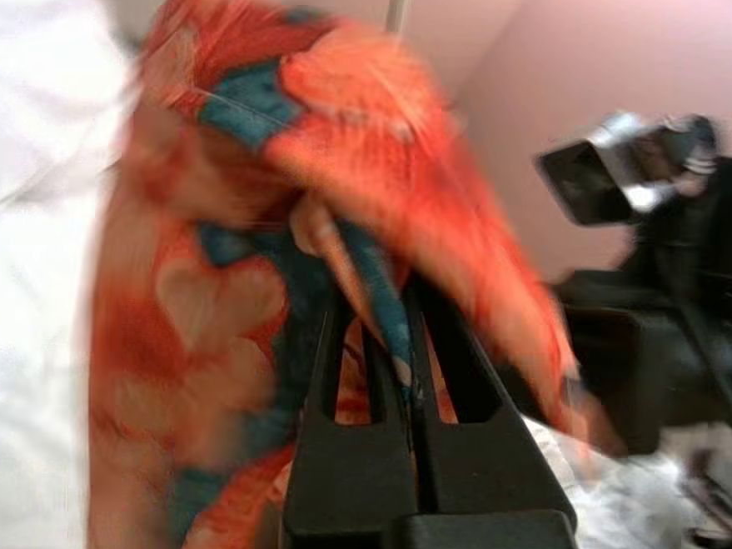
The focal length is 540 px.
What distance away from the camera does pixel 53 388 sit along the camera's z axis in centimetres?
56.1

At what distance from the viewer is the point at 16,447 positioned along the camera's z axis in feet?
1.610

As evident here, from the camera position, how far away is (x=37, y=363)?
22.49 inches

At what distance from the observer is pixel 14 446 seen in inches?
19.33

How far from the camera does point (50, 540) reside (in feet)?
1.466

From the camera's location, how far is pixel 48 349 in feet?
1.952

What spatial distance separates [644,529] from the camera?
4.223 feet

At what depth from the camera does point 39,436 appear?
51.2 centimetres
